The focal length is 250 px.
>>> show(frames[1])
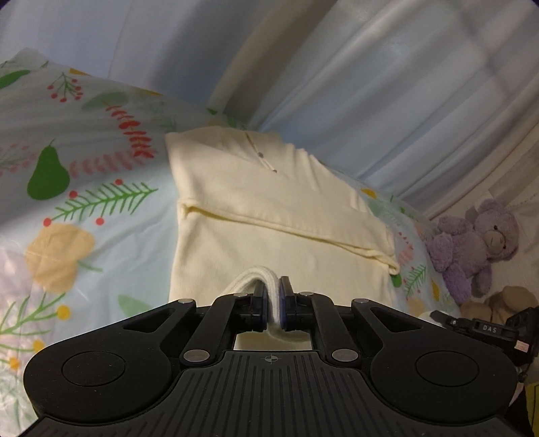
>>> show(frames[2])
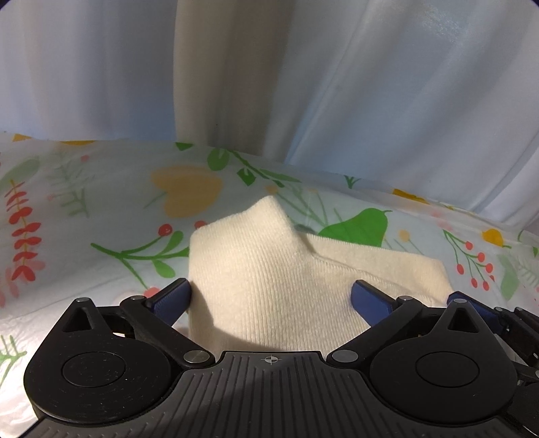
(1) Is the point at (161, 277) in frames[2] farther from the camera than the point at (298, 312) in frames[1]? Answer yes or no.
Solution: yes
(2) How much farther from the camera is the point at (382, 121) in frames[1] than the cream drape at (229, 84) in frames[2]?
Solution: 12.4 inches
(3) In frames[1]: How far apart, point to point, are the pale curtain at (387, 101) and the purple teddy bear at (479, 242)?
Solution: 20.4 inches
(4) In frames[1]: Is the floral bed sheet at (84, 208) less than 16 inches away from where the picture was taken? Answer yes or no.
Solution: yes
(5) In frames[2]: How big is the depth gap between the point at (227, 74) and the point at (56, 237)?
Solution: 2.4 inches
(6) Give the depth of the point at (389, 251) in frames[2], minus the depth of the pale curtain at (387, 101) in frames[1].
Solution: -11.9 inches
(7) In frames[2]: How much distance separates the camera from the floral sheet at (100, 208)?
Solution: 6.8 inches
